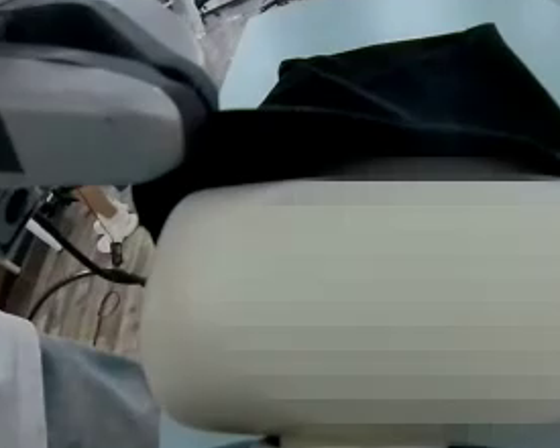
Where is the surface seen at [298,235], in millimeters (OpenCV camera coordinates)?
(4, 2, 65)

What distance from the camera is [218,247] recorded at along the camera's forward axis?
0.07 meters

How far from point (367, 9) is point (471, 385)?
0.62 m

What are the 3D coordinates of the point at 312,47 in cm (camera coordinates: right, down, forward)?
(3.7, -25.5, 43.2)

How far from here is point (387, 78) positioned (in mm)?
283

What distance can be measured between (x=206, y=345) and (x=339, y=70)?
13.02 inches

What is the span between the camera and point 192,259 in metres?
0.07

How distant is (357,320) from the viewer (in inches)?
2.21

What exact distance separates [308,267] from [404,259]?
19mm

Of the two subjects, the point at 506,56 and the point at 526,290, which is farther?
the point at 506,56

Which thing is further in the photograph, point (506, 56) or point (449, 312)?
point (506, 56)

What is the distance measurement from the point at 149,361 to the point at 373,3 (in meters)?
0.65

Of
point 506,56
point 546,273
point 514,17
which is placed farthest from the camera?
point 514,17

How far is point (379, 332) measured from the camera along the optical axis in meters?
0.06

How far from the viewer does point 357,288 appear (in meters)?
0.06

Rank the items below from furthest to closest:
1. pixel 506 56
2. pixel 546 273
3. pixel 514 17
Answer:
pixel 514 17 > pixel 506 56 > pixel 546 273

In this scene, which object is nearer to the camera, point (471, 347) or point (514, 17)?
point (471, 347)

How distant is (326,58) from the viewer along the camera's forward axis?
34.4cm

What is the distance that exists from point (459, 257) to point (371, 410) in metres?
0.04

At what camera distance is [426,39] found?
0.988 feet

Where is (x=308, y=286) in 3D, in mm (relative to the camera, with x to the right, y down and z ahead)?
(5, 12, 60)

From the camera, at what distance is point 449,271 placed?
5.3 cm

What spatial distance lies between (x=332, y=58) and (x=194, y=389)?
0.36m
